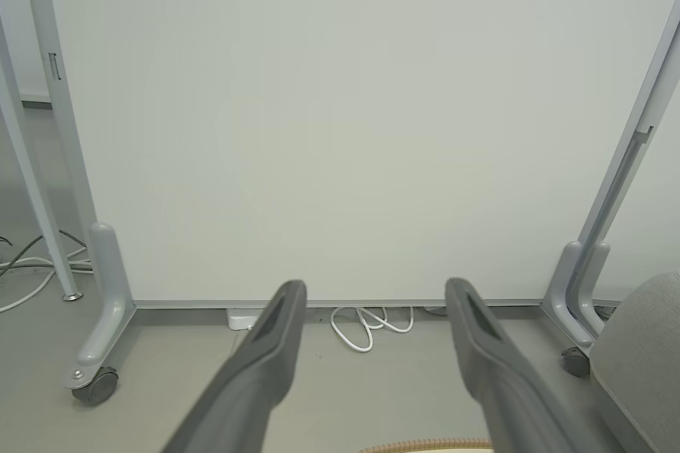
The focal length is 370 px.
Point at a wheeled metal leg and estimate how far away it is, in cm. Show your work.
Position in the image: (91, 378)
Edge pixels: (89, 403), (117, 241)
Apparent size = √((117 - 89)² + (403 - 241)²) = 164 px
True size ≈ 27.5 cm
Distance from the camera = focal length · true size / apparent size = 370 · 27.5 / 164 = 62.0 cm
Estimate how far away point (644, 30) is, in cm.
62.7
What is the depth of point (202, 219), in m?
0.66
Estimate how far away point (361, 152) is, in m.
0.65
